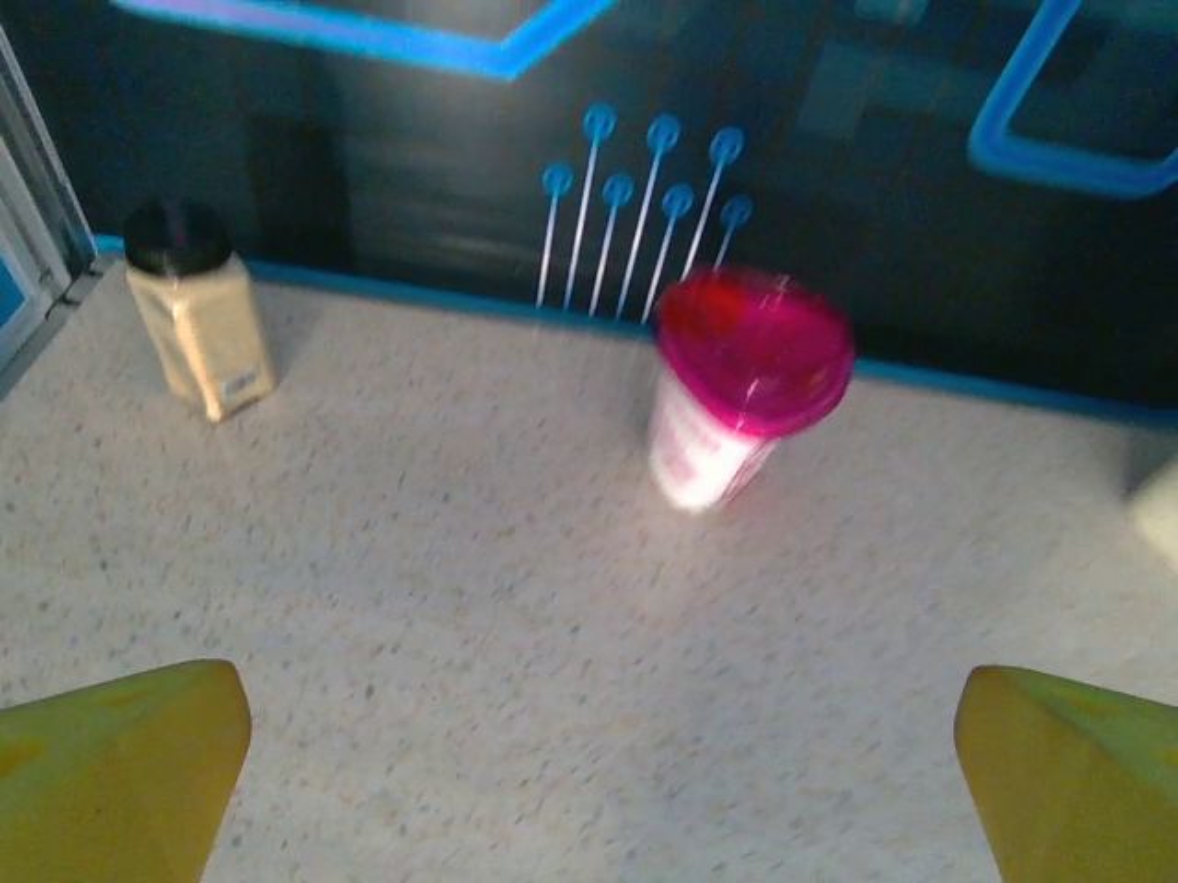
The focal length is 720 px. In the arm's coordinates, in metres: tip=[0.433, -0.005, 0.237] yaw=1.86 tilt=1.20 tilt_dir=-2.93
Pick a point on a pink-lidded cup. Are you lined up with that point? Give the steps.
Pink-lidded cup: pixel (746, 378)
Where the gripper would land if it went straight down: below the image
Error right in the image ≈ 0.086 m
Error up in the image ≈ 0.190 m
Image right, in the arm's axes = (cos(yaw), sin(yaw)) = (cos(1.86), sin(1.86)) = (-0.285, 0.958)
Image up, in the arm's axes = (-sin(yaw), cos(yaw)) = (-0.958, -0.285)
Move = error right × image right + error up × image up = 0.086 × (-0.285, 0.958) + 0.190 × (-0.958, -0.285) = (-0.207, 0.028) m
Goal = tip + move = (0.433, -0.005) + (-0.207, 0.028) = (0.226, 0.023) m
Distance to move = √((-0.207)² + 0.028²) = 0.209 m
Lined up (within 0.02 m)? 0.209 ≥ 0.02, so no
